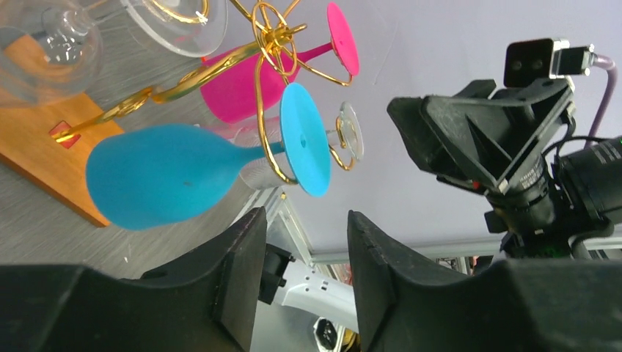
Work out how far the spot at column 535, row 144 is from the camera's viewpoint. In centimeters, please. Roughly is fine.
23 cm
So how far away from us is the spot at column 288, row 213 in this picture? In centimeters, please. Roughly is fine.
83 cm
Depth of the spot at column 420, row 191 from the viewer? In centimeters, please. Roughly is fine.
70 cm
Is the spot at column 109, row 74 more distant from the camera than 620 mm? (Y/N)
N
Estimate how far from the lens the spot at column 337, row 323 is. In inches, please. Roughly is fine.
19 in
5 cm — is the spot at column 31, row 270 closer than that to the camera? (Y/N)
Y
